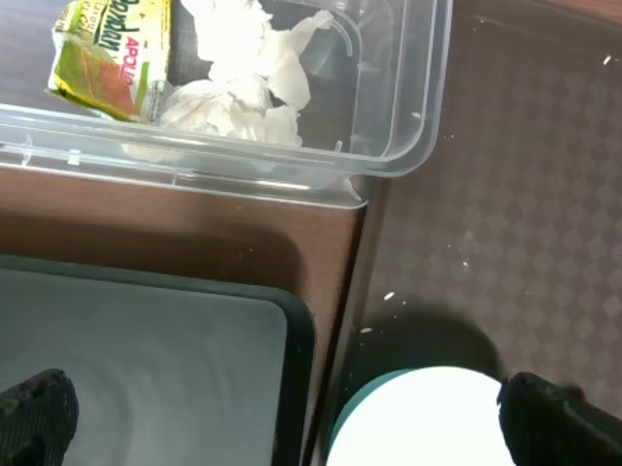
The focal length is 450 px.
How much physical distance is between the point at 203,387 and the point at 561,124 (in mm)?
285

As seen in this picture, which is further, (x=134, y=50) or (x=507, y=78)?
(x=507, y=78)

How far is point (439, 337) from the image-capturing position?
0.284 meters

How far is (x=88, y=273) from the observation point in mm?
247

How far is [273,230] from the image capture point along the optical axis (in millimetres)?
272

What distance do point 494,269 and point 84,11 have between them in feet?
0.926

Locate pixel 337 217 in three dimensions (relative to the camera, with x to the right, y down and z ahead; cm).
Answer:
(1.6, -0.9, 27.9)

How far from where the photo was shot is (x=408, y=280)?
0.283 metres

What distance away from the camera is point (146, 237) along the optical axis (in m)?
0.259

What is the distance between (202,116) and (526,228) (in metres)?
0.215

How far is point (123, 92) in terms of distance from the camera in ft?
0.740

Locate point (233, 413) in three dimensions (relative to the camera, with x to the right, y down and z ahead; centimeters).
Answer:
(-4.6, 10.5, 25.9)

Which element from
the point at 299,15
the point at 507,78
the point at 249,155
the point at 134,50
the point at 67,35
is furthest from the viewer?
the point at 507,78

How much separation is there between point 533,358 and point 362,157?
201 mm

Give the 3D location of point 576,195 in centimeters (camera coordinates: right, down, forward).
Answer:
(17.5, -2.5, 30.7)

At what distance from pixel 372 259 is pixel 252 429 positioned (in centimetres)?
12.3

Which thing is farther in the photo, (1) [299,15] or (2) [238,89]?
(1) [299,15]

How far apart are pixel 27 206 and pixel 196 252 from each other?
100 mm

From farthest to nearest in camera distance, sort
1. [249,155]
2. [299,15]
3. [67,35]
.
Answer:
[299,15]
[67,35]
[249,155]

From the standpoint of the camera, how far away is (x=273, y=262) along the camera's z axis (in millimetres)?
271

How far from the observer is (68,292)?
248 millimetres

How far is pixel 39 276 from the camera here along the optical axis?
0.809 ft
